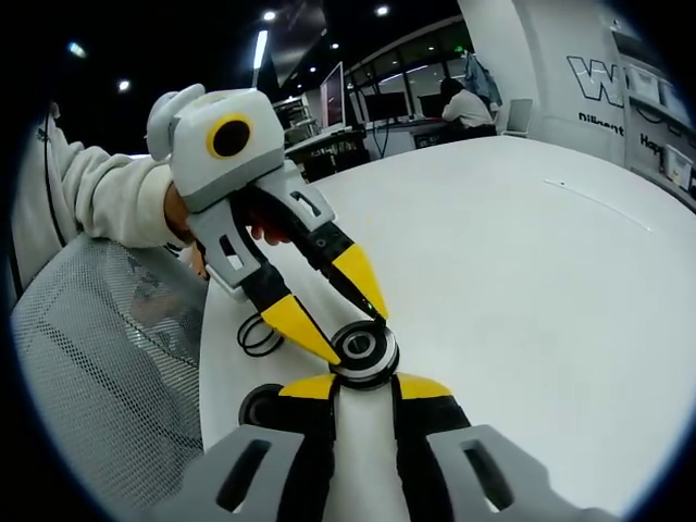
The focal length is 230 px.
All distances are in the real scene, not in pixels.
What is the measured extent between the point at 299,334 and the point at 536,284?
179 millimetres

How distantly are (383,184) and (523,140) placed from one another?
759 millimetres

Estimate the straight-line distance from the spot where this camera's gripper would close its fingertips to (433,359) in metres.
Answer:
0.043

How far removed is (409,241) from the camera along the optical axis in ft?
0.779

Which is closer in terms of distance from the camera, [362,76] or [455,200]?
[455,200]

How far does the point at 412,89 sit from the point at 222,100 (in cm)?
432.9

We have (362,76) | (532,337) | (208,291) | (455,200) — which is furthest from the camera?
(362,76)

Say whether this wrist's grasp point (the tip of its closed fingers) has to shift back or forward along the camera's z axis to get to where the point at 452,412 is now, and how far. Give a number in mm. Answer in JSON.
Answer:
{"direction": "back", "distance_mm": 57}

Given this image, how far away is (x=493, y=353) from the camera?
0.384 feet

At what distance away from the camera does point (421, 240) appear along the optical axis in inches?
9.24

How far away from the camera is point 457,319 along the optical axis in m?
0.147

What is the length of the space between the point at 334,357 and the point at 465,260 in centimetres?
14.4

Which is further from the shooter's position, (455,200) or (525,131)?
(525,131)

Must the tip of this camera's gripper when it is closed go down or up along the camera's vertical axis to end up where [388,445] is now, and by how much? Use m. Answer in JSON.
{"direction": "down", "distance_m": 0.029}

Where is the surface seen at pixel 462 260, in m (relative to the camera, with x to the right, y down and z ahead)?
(0.096, -0.007, 0.194)

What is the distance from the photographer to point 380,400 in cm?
11.5

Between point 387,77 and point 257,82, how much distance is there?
2521mm

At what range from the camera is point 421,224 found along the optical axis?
0.261 metres

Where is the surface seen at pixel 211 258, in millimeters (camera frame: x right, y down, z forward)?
(-85, -6, 117)

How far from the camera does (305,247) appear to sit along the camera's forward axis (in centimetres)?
14.1

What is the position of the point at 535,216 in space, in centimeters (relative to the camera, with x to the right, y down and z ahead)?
(22.1, -6.3, 21.8)

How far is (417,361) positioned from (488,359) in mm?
45

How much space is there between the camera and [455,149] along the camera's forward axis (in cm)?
59.6

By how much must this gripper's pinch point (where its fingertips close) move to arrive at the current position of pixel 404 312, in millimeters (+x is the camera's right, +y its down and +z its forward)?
(30, -29, 39)

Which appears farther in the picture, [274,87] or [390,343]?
[274,87]

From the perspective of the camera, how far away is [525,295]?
142mm

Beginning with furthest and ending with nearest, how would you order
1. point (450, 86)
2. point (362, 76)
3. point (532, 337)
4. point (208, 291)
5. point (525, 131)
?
1. point (362, 76)
2. point (450, 86)
3. point (525, 131)
4. point (208, 291)
5. point (532, 337)
